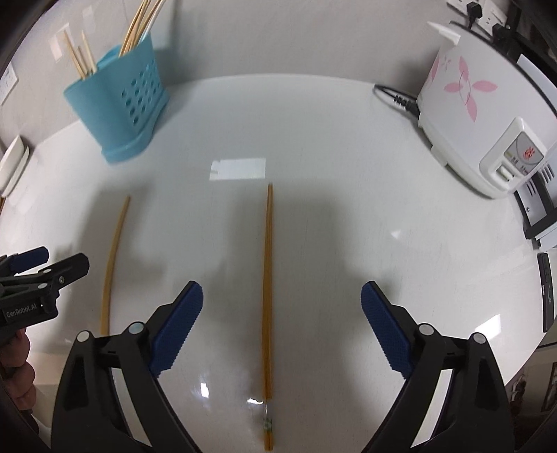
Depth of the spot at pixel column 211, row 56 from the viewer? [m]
0.256 m
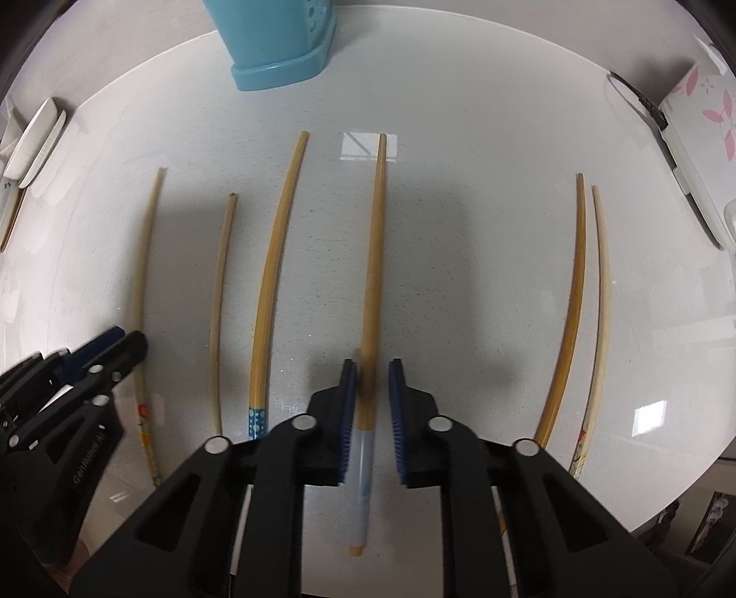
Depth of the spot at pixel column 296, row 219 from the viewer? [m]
0.143 m
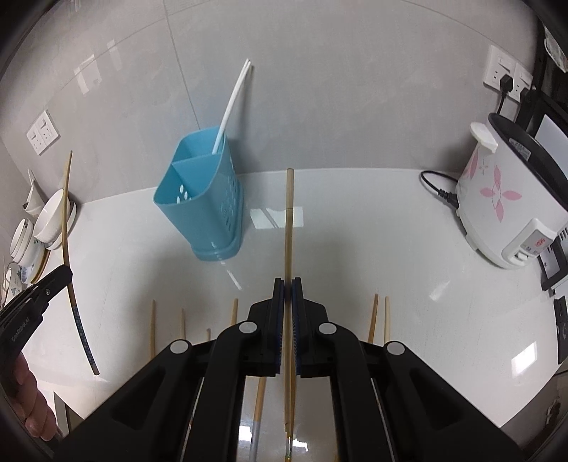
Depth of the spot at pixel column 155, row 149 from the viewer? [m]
0.351 m
